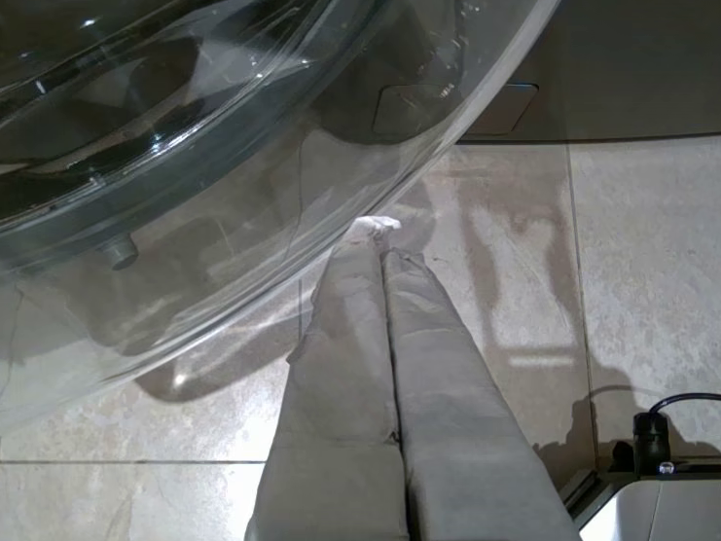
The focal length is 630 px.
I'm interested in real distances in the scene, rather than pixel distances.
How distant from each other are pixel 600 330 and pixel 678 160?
10.18 inches

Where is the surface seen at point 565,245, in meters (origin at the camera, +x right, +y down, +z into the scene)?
(0.255, -0.031, 0.813)

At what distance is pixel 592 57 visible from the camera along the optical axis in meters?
0.65

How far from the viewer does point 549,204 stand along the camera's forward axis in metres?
0.83

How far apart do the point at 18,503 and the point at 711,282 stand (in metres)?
0.88

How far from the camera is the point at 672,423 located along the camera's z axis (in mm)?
762

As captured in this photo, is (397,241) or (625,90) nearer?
(625,90)

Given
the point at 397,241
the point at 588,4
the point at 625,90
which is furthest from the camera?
the point at 397,241

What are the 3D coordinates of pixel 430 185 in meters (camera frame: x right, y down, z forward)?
(0.086, -0.109, 0.823)

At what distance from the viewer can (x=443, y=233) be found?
0.81 meters

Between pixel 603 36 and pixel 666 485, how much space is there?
402mm

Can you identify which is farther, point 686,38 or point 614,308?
point 614,308

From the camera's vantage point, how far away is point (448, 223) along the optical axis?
0.81m

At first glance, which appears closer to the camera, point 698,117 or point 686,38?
point 686,38

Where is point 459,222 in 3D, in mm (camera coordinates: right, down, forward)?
(122, -61, 814)

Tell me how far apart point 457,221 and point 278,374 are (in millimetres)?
296

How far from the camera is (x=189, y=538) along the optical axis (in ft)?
2.30

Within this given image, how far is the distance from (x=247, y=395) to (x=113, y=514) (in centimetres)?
20.6

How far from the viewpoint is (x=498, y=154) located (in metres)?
0.84

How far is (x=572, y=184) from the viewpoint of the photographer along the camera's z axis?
32.93 inches

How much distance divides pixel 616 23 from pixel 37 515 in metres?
0.80

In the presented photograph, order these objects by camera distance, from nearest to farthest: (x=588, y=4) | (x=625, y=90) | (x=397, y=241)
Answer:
(x=588, y=4) → (x=625, y=90) → (x=397, y=241)

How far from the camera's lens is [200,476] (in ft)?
2.36
